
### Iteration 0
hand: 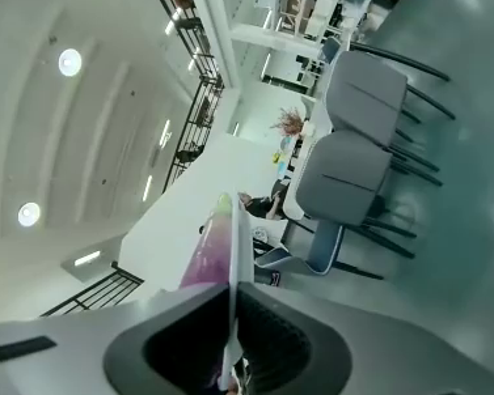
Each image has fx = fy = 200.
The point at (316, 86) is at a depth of six hundred eighty-four centimetres.
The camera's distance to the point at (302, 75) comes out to six hundred seventy-two centimetres.

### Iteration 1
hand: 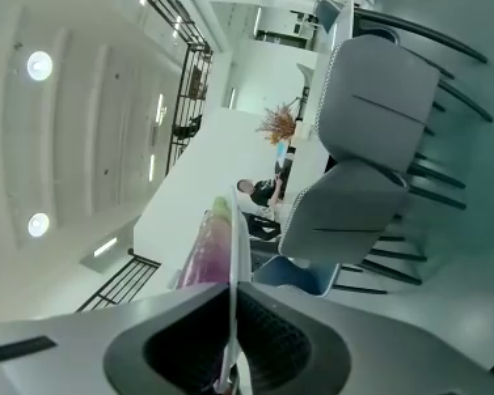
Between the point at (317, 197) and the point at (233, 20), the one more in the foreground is the point at (317, 197).
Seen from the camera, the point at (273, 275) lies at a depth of one hundred twenty-six centimetres.
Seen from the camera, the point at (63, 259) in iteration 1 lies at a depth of three hundred ninety-five centimetres.
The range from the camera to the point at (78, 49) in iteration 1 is three hundred forty centimetres.
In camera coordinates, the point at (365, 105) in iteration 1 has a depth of fifty-one centimetres.
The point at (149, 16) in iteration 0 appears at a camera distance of four hundred twenty-three centimetres.
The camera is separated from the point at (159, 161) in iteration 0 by seven hundred ninety centimetres.
